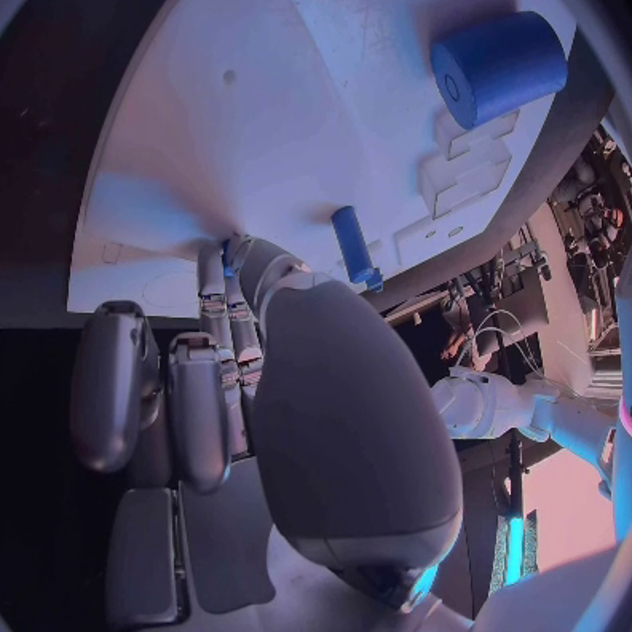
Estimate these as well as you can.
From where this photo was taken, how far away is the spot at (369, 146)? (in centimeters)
10.9 centimeters
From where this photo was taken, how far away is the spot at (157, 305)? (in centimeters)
17.4 centimeters
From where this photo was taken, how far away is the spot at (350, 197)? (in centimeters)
14.6 centimeters
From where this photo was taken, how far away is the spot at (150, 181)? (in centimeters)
7.5 centimeters
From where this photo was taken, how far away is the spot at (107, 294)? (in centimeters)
12.4 centimeters
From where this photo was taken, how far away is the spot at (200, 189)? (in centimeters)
9.4 centimeters
